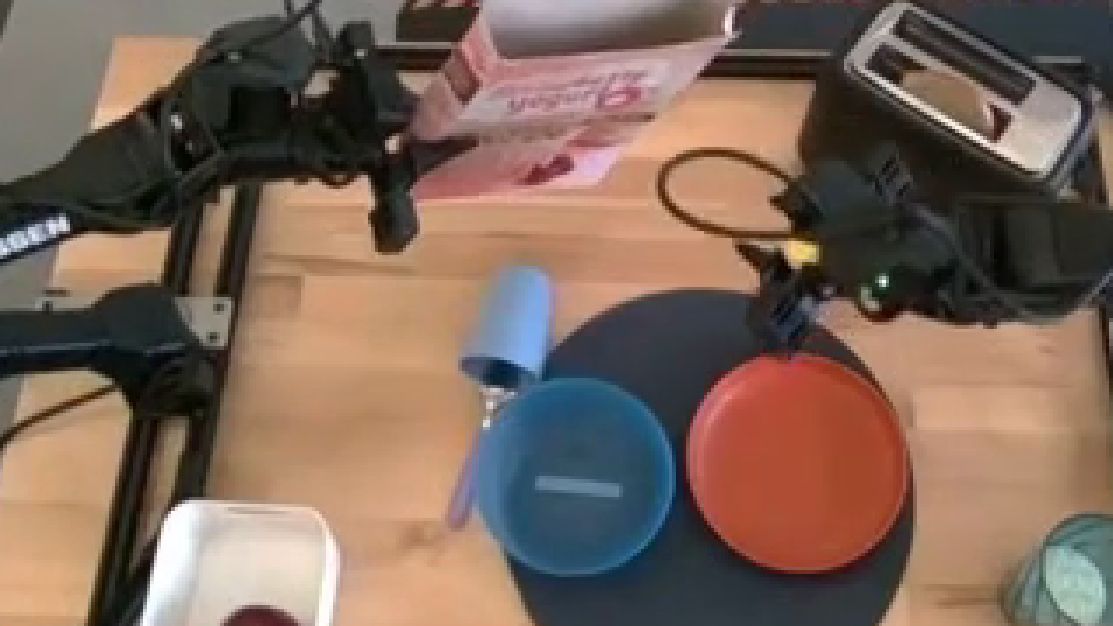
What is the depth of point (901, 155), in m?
0.852
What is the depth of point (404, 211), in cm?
83.7
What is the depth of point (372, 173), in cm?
86.2
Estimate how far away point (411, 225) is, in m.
0.836
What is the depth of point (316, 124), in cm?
82.8
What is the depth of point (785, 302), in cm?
80.7
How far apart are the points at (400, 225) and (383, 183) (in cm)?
5.0
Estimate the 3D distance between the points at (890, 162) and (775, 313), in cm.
15.2
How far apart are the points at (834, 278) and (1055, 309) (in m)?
0.166
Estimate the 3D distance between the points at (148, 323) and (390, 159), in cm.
25.8
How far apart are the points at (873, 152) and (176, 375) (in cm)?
60.9
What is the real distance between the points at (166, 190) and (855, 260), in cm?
46.4
